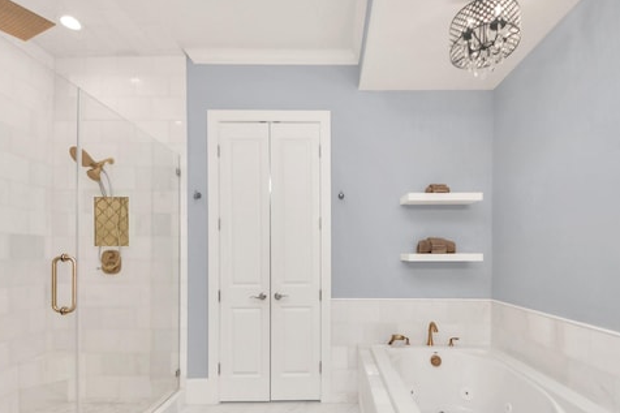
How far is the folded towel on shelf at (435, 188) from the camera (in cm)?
262.3
